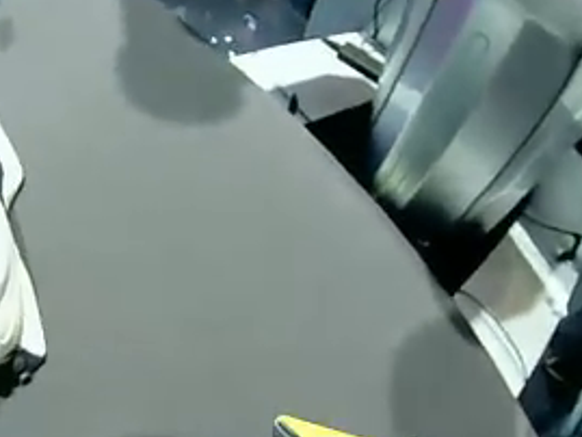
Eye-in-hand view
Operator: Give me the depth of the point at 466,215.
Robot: approximately 77.5 centimetres
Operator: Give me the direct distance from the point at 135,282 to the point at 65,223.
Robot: approximately 7.4 centimetres
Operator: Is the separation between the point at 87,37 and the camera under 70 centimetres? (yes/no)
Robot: yes
